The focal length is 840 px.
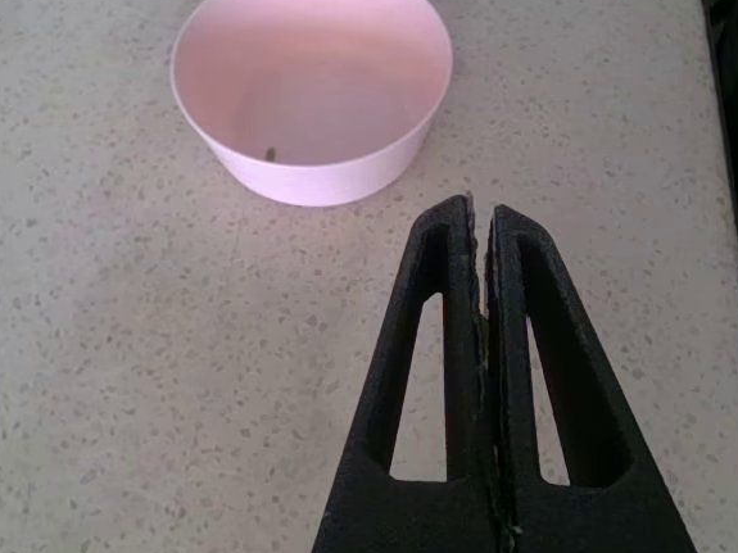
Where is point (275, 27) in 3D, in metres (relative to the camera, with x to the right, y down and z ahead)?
(-0.042, -0.113, 0.376)

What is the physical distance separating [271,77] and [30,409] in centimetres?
17.6

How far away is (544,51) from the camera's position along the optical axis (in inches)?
15.67

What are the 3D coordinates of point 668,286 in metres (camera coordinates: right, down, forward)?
(0.120, 0.004, 0.331)

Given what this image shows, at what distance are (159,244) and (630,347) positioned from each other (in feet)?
0.628

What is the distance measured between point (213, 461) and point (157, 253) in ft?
0.304

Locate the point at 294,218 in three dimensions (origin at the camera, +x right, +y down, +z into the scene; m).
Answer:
(-0.031, -0.024, 0.348)

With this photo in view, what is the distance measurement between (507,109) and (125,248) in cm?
17.9

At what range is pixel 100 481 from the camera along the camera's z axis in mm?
291

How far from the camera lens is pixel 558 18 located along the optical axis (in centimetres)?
40.9

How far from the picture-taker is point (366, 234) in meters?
0.343

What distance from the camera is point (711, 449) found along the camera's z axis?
0.968 ft

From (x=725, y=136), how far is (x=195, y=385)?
0.252 meters

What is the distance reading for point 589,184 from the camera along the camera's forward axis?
35.7 centimetres

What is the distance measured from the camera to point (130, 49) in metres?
0.401

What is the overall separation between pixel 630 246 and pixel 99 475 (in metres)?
0.223

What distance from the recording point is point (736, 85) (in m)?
0.378

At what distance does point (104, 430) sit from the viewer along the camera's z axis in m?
0.300
